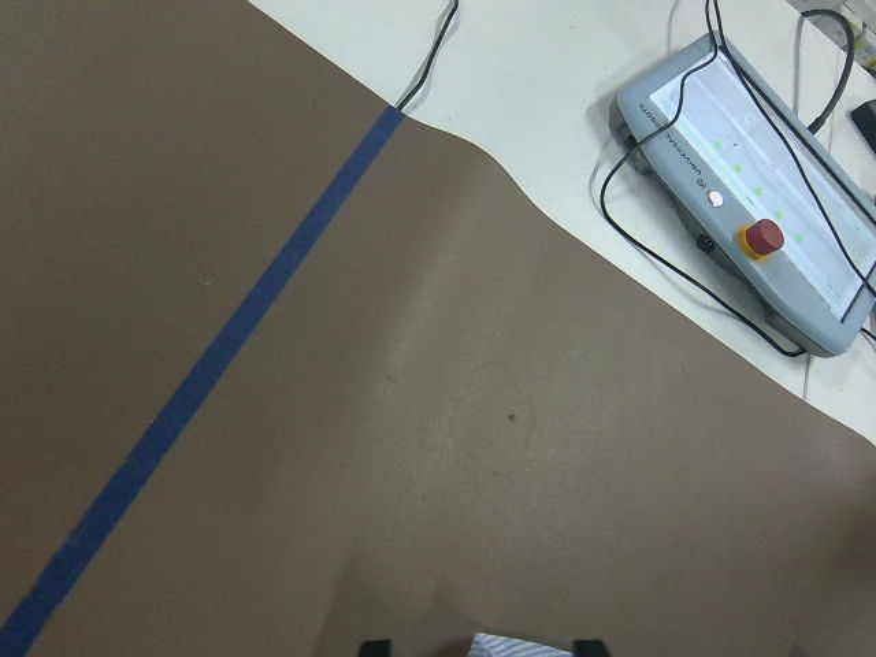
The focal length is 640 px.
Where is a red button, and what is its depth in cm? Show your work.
Location: (764, 236)
Edges: (749, 245), (780, 229)
Size in the image = √((780 - 749)² + (245 - 229)²) = 35 px
Real size ≈ 3.0 cm
Depth = focal length · real size / size in the image = 640 · 3.0 / 35 = 54.9 cm
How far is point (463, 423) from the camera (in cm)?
27.5
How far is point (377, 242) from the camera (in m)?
0.290
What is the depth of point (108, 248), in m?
0.239
